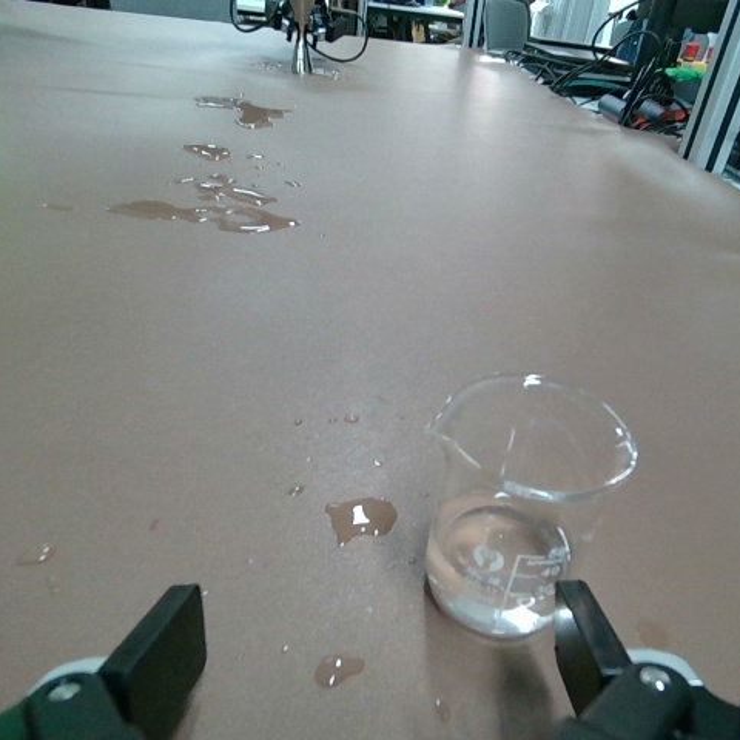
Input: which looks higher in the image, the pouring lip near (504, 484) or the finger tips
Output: the pouring lip near (504, 484)
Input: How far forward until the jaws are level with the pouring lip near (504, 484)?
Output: 0.020 m
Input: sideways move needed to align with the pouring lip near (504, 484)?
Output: right by 0.037 m
